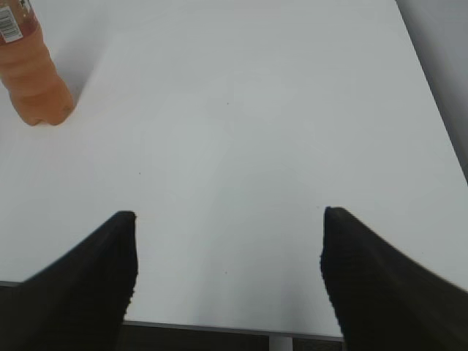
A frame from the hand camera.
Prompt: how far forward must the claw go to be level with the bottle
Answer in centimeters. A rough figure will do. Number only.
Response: 30

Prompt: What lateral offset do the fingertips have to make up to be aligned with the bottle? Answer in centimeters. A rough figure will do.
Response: left 20

